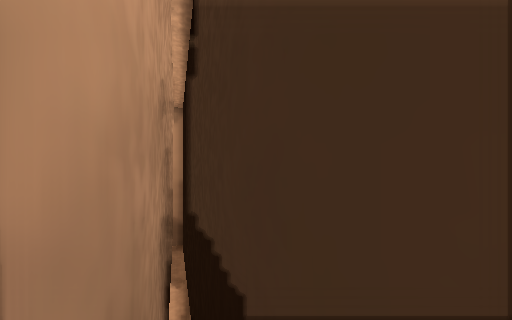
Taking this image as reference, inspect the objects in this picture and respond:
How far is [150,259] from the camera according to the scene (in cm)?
29.3

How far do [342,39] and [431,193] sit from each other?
0.099 meters

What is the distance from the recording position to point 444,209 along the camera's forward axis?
7.2 centimetres

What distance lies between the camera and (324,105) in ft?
0.426

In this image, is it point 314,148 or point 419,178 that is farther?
point 314,148

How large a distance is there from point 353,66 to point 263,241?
0.191 metres

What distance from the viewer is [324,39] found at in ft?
0.428

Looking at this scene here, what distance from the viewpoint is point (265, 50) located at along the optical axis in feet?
0.711

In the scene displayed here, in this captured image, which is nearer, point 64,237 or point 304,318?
point 64,237

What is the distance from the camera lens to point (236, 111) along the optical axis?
1.048ft

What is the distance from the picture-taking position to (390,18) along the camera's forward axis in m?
0.090

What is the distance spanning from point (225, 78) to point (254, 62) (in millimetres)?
164

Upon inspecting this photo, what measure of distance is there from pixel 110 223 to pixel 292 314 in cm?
16.2

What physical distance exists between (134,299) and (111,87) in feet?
0.628

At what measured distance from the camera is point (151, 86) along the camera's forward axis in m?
0.290

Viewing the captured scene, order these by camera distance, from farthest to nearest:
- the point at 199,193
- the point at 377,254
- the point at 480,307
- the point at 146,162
the point at 199,193 → the point at 146,162 → the point at 377,254 → the point at 480,307

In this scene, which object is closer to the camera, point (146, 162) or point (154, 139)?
point (146, 162)

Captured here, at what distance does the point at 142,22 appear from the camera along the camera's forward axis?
0.690 ft

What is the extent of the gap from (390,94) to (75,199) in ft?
0.470

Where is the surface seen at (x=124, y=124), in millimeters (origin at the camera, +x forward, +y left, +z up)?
(140, 98, 27)

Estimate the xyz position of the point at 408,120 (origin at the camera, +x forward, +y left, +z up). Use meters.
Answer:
(0.083, -0.068, 0.017)

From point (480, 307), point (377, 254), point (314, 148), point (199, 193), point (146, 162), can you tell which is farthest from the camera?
point (199, 193)

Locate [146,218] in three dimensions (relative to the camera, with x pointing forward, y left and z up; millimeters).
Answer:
(250, 146, -78)
